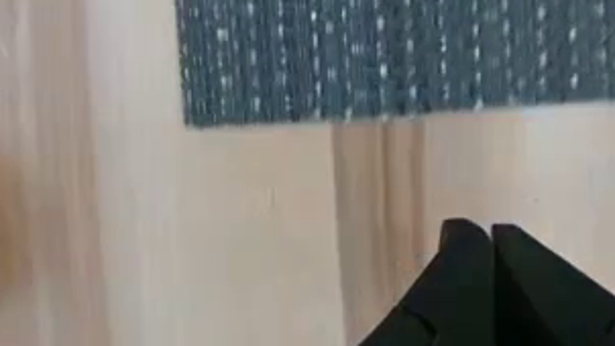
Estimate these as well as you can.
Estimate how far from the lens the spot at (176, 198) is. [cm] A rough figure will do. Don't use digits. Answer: Sixteen centimetres
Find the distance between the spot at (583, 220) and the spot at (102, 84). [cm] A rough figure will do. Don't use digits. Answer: Eleven centimetres
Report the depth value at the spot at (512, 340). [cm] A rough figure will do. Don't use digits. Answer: Eight centimetres
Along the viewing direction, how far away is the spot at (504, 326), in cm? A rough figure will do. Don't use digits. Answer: Nine centimetres
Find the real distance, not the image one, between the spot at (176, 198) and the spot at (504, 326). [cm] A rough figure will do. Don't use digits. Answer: Nine centimetres
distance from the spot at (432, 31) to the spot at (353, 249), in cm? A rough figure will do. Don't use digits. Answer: Five centimetres
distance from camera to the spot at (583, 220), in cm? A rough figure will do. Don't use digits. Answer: Fourteen centimetres
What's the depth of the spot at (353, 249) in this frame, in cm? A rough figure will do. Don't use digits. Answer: Fifteen centimetres
